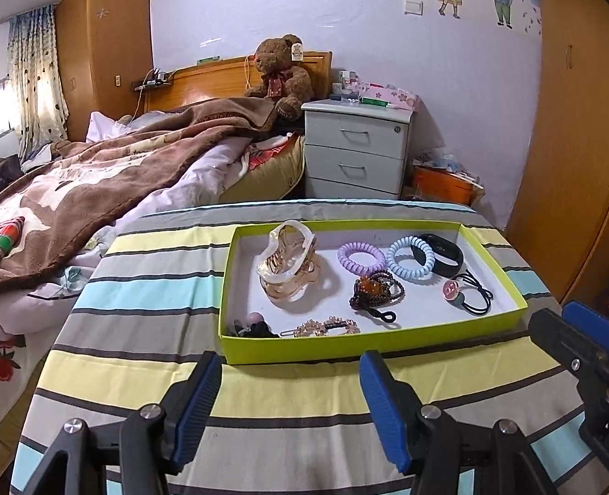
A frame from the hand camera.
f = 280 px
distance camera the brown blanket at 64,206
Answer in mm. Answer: 530
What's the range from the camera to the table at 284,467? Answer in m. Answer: 0.130
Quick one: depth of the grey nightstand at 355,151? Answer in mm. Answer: 991
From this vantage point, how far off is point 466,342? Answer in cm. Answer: 20.8
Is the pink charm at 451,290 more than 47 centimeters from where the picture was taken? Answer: no
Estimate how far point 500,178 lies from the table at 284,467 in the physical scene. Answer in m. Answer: 1.528
